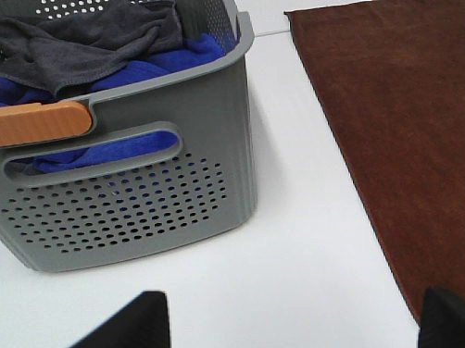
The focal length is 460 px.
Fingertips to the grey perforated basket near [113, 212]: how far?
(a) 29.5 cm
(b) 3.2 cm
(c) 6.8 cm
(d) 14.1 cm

(a)

